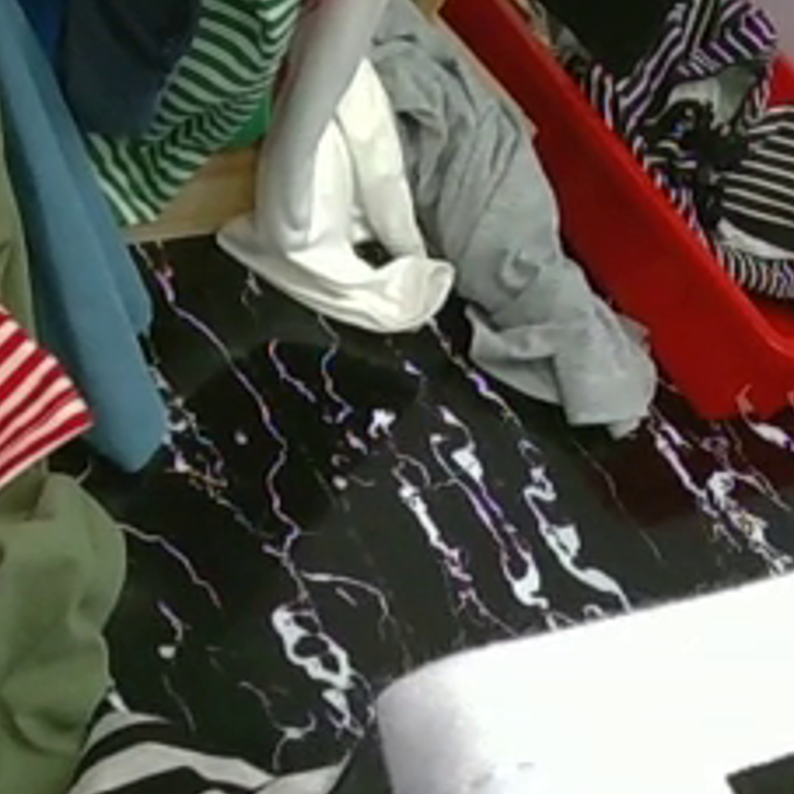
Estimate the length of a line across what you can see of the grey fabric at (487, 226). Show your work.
True span ≈ 6.9 cm
Edges: (439, 254), (552, 190)
Span in pixels = sqrt((552 - 439)^2 + (254 - 190)^2) = 130 px
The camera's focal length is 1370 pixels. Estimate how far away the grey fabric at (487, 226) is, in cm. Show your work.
Depth = focal length * true span / span in pixels = 1370 * 6.9 / 130 = 72.7 cm
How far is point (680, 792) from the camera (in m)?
0.097
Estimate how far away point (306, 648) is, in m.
0.560
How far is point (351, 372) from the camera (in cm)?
67.9
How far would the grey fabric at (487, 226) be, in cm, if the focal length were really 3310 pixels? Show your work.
Depth = focal length * true span / span in pixels = 3310 * 6.9 / 130 = 175.7 cm
